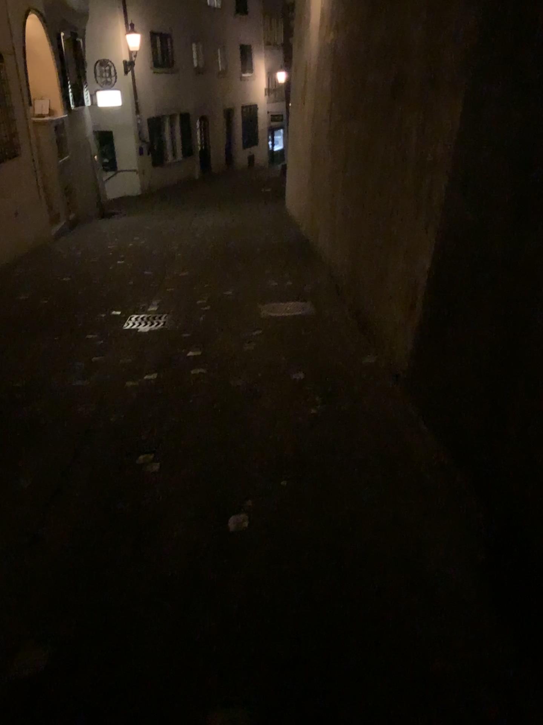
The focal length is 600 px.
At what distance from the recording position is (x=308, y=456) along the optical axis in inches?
110

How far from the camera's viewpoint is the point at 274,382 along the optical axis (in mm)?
3725

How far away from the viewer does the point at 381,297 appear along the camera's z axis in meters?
3.94

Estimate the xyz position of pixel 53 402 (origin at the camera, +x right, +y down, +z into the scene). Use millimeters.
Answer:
(-1298, 285, 3586)

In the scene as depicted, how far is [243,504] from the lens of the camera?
96.1 inches

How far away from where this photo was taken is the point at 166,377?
3934mm

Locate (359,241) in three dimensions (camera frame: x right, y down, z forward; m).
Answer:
(0.69, -0.89, 4.68)

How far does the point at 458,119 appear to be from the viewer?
7.74ft

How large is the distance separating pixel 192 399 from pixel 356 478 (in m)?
1.31

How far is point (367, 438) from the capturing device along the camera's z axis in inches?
115

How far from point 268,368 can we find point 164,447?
119 centimetres

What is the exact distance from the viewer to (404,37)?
3.28 metres

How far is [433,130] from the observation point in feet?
9.15

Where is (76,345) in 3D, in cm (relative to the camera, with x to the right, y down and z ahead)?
(-149, -7, 460)
